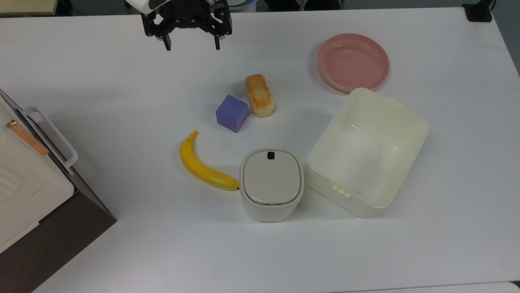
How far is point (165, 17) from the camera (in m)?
0.60
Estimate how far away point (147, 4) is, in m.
0.49
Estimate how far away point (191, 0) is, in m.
0.54
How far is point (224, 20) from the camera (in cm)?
61.2
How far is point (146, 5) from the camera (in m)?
0.49
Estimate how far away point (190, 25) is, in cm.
62.4
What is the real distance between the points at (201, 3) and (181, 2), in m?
0.04
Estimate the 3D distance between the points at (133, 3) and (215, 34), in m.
0.18
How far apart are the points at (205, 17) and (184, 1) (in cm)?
7.2
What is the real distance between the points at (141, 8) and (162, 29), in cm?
14.4
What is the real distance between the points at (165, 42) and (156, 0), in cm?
17.0
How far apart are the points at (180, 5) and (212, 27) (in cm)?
9.4
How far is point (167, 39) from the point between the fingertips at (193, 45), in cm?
4.9
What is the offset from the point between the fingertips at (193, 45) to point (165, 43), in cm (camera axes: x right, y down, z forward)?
-4.5, 0.3, -2.5
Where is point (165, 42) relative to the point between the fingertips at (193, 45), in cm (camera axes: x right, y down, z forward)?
-4.6, 0.2, -2.8
